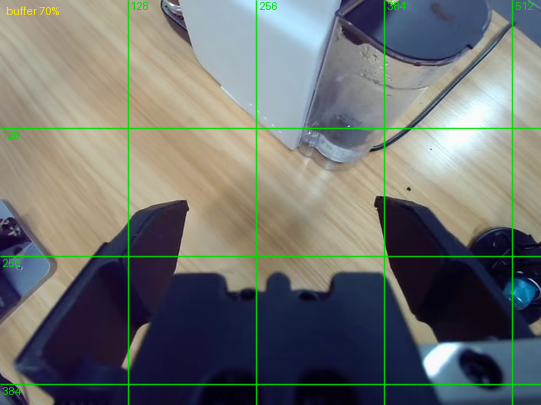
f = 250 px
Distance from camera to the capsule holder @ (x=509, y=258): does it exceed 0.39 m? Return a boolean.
False

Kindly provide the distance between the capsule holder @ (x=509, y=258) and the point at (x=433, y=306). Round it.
Approximately 0.29 m

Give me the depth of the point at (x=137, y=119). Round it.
Approximately 0.30 m

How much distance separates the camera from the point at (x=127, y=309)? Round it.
Approximately 0.08 m

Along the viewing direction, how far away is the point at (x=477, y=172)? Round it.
Approximately 0.31 m

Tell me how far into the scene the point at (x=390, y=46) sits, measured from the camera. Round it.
Approximately 0.14 m

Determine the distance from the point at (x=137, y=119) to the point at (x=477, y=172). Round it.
Approximately 0.42 m

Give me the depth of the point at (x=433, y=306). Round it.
Approximately 0.08 m

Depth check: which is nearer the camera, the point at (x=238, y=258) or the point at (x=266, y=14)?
The point at (x=266, y=14)

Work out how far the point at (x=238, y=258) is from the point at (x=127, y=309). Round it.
Approximately 0.19 m

